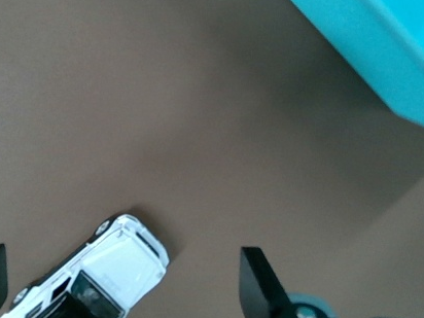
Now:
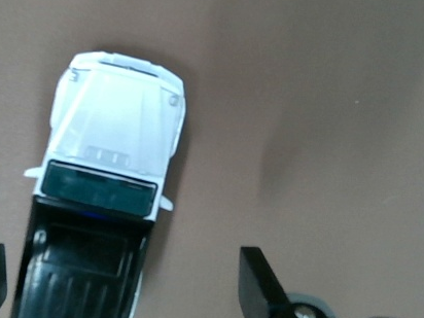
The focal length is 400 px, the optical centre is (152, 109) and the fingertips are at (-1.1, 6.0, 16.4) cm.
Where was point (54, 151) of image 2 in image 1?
[85, 266]
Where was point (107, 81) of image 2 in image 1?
[133, 247]
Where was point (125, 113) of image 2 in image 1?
[132, 268]
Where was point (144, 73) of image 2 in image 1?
[153, 251]
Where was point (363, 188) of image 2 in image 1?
out of view
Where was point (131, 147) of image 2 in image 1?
[124, 286]
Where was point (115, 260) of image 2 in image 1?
out of view
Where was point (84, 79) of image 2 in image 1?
[123, 240]
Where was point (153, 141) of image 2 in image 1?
[136, 289]
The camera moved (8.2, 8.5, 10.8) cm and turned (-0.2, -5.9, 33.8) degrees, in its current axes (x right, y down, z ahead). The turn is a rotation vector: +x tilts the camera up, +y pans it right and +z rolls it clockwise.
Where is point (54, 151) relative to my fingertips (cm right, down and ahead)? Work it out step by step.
Same point in image 1: (85, 266)
Lens distortion: small
With the camera's turn undone = (85, 266) rotated by (0.2, 5.9, -33.8) degrees = (222, 263)
Shift in x = 222 − 54 = 168 px
Pixels from centre = 222 − 152 = 70 px
Depth = (focal length × move right − pixels from centre × move ahead) ÷ shift = (400 × 8.2 − 70 × 10.8) ÷ 168 = (3280 − 756) ÷ 168 = 2524 ÷ 168 = 15.0 cm
Right of the camera = (x − centre x) × depth ÷ focal length = (54 − 152) × 15.0 ÷ 400 = -3.7 cm
Down from the camera = (y − centre y) × depth ÷ focal length = (151 − 109) × 15.0 ÷ 400 = 1.6 cm
Offset = (right, down, depth) − fingertips = (-3.7, 1.6, 15.0) − (-1.1, 6.0, 16.4) = (-2.6, -4.4, -1.4) cm
Is that point where the fingertips would close? no
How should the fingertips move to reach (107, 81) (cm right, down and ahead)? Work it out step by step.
Same point in image 1: (133, 247)
Lens distortion: small
With the camera's turn undone = (133, 247) rotated by (0.2, 5.9, -33.8) degrees = (252, 222)
Shift in x = 252 − 107 = 145 px
Pixels from centre = 252 − 152 = 100 px
Depth = (focal length × move right − pixels from centre × move ahead) ÷ shift = (400 × 8.2 − 100 × 10.8) ÷ 145 = (3280 − 1080) ÷ 145 = 2200 ÷ 145 = 15.2 cm
Right of the camera = (x − centre x) × depth ÷ focal length = (107 − 152) × 15.2 ÷ 400 = -1.7 cm
Down from the camera = (y − centre y) × depth ÷ focal length = (81 − 109) × 15.2 ÷ 400 = -1.1 cm
Offset = (right, down, depth) − fingertips = (-1.7, -1.1, 15.2) − (-1.1, 6.0, 16.4) = (-0.6, -7.1, -1.2) cm
Is that point where the fingertips would close? no
